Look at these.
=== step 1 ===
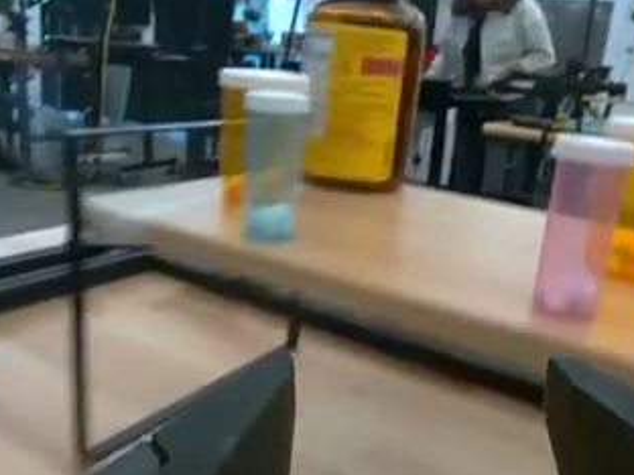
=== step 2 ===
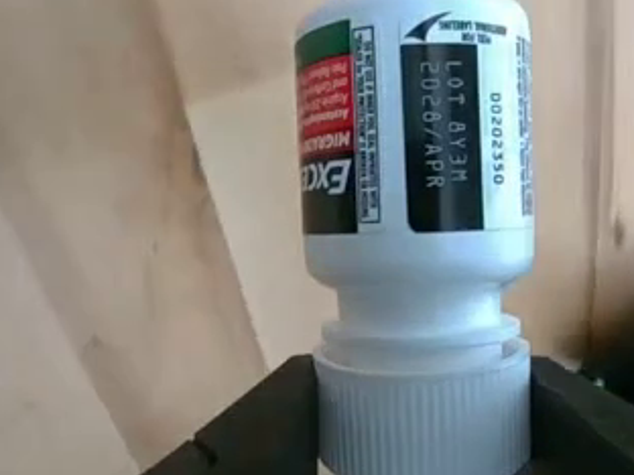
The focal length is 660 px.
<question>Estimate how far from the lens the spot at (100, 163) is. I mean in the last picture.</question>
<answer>156mm from the camera.</answer>
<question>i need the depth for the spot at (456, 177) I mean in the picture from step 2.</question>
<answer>It's about 84mm away.</answer>
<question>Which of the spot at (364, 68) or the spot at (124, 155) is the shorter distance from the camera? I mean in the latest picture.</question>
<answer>Looks like the spot at (364, 68).</answer>
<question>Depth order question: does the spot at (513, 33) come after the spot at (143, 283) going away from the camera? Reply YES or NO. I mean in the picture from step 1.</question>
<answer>YES.</answer>
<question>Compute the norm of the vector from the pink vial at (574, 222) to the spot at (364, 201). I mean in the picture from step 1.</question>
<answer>approx 171mm</answer>
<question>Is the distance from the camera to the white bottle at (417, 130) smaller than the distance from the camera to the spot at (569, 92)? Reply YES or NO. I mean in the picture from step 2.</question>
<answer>YES.</answer>
